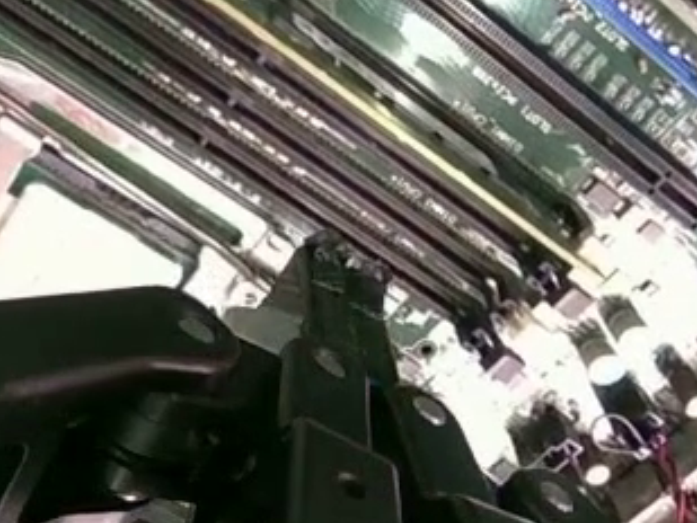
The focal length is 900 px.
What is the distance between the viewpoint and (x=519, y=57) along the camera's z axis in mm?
175

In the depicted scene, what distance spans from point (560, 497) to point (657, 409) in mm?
113

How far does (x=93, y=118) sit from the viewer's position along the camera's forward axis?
18.2 cm

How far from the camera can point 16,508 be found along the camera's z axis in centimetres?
9.5

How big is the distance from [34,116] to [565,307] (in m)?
0.116

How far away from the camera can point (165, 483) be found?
0.354 ft

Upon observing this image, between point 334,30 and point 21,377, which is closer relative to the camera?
point 21,377

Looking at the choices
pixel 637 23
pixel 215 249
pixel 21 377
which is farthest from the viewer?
pixel 215 249

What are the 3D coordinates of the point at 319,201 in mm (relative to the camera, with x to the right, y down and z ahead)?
(-7, -12, 192)

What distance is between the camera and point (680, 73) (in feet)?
0.589

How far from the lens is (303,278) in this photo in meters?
0.152

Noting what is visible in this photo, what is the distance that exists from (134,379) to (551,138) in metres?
0.121

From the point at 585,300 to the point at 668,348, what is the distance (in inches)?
1.65

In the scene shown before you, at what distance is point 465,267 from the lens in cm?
20.1

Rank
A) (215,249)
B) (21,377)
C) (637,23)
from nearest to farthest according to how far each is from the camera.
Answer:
(21,377) → (637,23) → (215,249)

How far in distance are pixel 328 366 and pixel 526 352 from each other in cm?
8.5

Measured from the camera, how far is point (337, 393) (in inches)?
4.56

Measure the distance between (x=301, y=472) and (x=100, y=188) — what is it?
115 millimetres

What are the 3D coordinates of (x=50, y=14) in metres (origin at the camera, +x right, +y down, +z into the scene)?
(-0.058, -0.048, 0.172)

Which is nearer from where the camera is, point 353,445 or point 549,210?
point 353,445

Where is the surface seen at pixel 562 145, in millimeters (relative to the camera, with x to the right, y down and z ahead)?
(44, -24, 194)

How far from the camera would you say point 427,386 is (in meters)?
0.220

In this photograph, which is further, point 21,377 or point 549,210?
point 549,210
